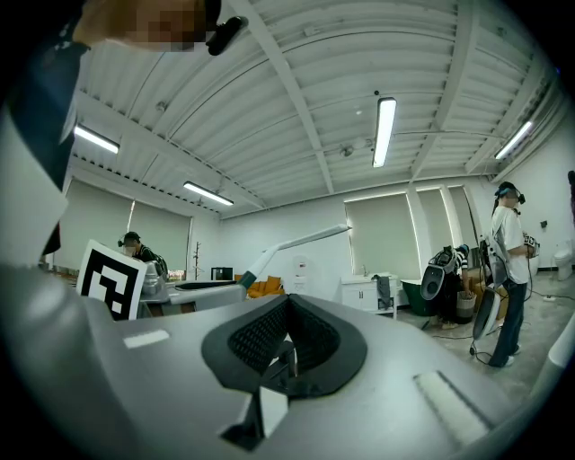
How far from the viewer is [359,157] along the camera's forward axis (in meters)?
1.943

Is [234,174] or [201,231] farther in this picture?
[201,231]

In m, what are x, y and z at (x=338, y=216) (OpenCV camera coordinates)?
(1.062, -0.232, 2.837)

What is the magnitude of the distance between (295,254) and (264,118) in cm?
260.1

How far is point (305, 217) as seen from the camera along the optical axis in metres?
3.123

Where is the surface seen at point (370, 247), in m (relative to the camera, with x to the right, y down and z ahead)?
(1.633, 0.402, 2.467)

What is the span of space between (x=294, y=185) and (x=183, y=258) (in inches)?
135.84

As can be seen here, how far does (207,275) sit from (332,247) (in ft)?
11.498

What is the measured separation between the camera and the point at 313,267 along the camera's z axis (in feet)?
9.222

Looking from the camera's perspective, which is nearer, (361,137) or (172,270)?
(361,137)

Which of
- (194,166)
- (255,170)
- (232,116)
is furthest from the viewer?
(255,170)

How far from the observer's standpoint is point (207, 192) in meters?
2.173

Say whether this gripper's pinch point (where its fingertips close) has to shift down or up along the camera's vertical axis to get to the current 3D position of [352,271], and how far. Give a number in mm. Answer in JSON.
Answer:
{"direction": "down", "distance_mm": 832}

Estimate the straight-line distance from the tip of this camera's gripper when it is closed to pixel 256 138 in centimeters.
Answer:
200.3

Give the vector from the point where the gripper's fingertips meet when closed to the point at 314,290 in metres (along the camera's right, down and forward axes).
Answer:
(0.545, 1.285, 2.574)

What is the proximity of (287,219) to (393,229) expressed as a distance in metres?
2.372

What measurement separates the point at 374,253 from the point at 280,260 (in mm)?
2049

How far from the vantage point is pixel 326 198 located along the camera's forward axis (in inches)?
118.97

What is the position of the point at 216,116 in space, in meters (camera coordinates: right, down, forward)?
(-0.849, -1.288, 1.180)

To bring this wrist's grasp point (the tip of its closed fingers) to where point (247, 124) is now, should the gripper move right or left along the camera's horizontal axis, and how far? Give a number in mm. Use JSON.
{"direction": "left", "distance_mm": 505}

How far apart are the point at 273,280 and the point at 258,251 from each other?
0.879 m

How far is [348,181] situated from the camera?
264.0cm

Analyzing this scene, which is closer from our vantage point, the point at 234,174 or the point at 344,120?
the point at 344,120

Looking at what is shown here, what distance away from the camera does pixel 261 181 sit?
102.57 inches

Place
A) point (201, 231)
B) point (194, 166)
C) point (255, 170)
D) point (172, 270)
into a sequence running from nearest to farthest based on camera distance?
point (194, 166) → point (255, 170) → point (172, 270) → point (201, 231)

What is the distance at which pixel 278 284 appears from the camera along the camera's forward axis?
2927 mm

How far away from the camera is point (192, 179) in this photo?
2.268m
